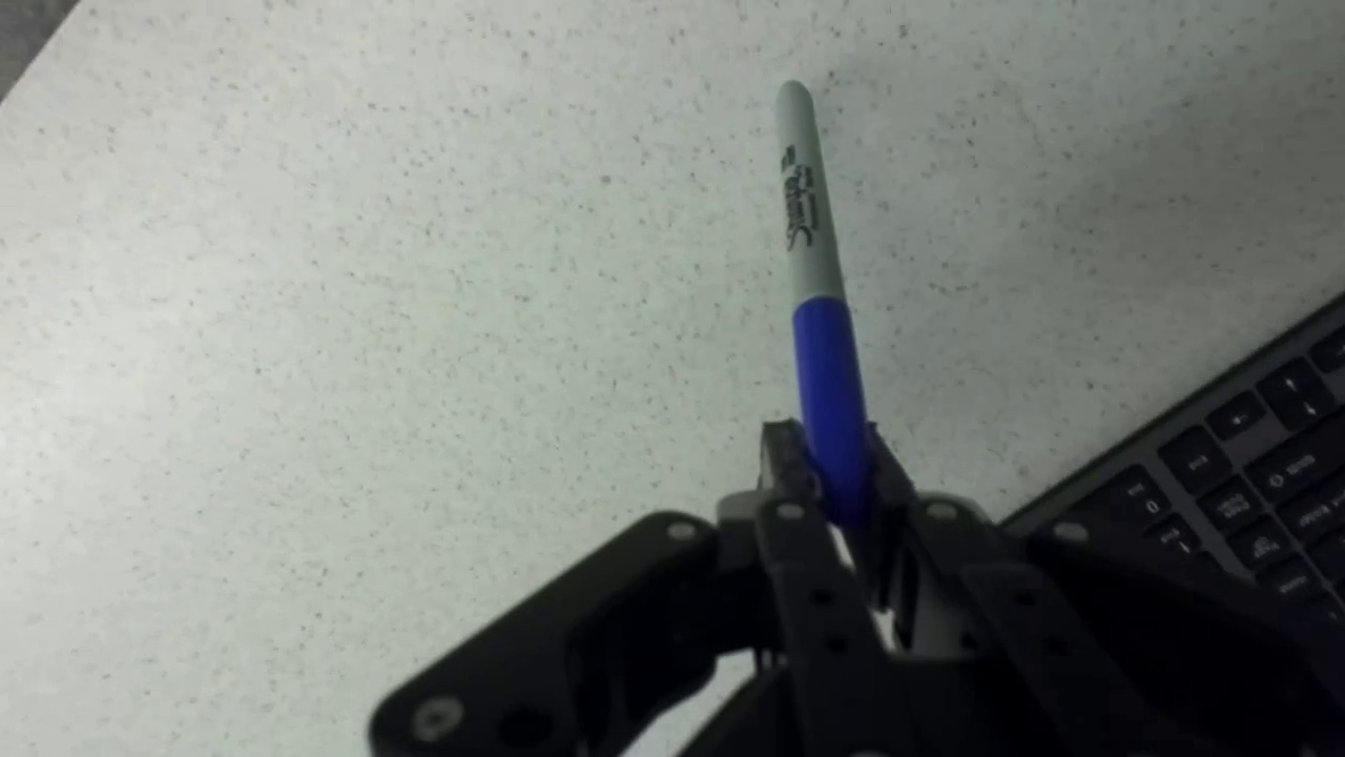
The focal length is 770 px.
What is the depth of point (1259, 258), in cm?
25.4
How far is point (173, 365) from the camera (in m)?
0.27
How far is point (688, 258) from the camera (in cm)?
25.7
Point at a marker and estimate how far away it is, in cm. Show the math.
Location: (824, 332)
Edges: (795, 307), (845, 300)
Span in the image = √((845 - 795)² + (307 - 300)²) = 50 px
True span ≈ 1.1 cm
Depth = focal length × true span / span in the image = 770 × 1.1 / 50 = 16.9 cm
